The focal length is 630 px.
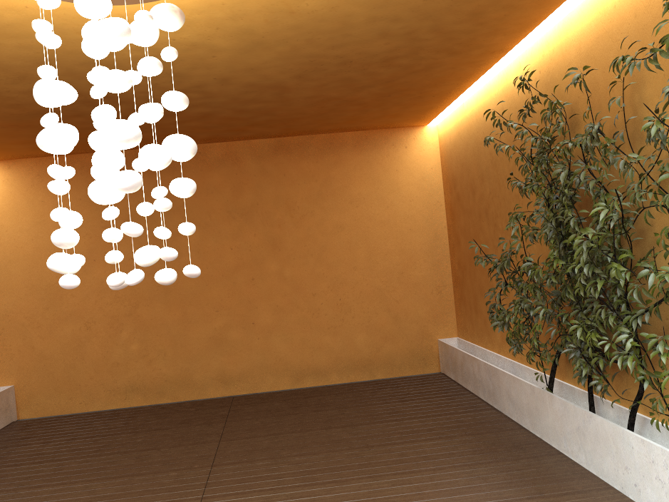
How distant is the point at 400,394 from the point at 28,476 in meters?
3.55

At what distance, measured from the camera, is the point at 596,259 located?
3.60 meters

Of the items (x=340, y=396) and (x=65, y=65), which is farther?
(x=340, y=396)

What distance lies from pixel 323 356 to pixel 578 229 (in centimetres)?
452

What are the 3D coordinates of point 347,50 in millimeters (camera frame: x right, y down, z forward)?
(92, -1447, 4588)

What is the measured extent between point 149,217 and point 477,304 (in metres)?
3.89

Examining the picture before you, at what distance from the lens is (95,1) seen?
260 cm

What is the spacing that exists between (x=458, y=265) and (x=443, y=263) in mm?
335

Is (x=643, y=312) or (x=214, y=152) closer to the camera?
(x=643, y=312)

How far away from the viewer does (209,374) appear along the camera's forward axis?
7.43 m

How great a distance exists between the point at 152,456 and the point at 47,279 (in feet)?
9.99

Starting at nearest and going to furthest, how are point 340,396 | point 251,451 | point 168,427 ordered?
point 251,451, point 168,427, point 340,396

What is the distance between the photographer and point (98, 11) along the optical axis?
8.65ft

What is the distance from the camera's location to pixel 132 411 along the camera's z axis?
703cm

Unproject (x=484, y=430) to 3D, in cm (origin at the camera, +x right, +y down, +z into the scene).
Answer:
(121, 145, 512)

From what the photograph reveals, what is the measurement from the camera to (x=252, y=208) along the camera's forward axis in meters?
7.51

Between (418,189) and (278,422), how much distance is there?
3.32 meters

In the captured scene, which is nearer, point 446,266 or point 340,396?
point 340,396

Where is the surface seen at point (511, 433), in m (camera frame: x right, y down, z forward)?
(1.39, 1.43, 4.96)

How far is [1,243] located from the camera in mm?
7237

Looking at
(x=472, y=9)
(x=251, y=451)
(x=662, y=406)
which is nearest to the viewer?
(x=662, y=406)

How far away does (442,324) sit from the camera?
7.70 m

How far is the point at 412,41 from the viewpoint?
4533 mm
